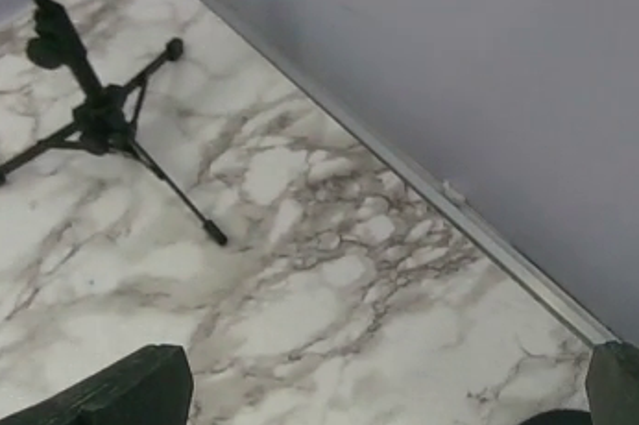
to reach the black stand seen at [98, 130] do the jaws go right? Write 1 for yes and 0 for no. 0
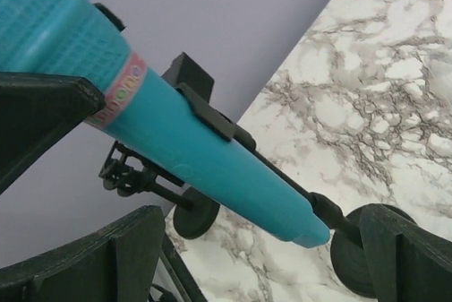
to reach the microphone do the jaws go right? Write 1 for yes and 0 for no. 0
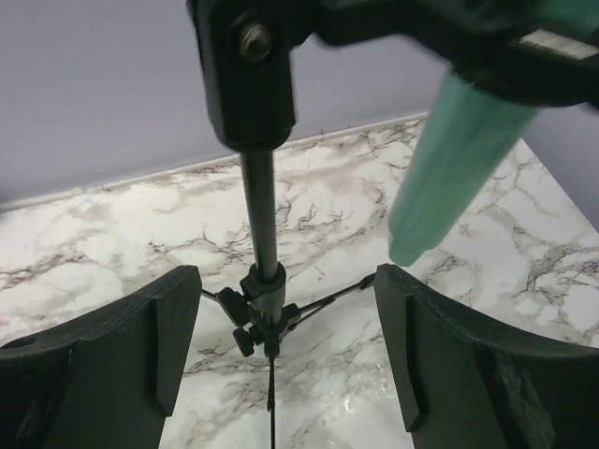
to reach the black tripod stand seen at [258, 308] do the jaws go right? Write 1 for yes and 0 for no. 0
